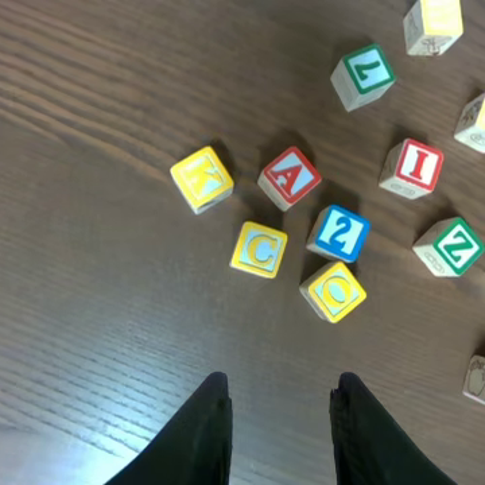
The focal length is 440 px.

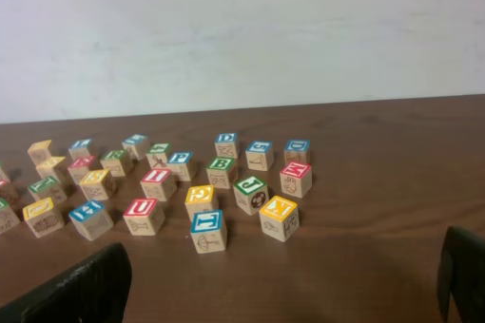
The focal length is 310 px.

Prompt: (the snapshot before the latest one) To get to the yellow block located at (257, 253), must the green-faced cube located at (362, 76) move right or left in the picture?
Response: left

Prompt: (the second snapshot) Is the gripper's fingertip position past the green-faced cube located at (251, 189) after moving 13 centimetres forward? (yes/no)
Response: no

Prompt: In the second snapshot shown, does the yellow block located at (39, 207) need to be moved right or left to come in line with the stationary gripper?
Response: right

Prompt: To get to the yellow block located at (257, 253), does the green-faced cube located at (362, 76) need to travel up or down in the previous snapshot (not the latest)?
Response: down

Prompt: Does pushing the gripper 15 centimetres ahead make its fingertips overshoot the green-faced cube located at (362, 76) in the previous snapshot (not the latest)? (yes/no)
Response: no

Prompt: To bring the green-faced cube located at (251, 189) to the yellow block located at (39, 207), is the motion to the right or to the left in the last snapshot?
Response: left

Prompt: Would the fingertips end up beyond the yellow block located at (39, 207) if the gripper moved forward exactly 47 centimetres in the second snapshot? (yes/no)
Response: yes

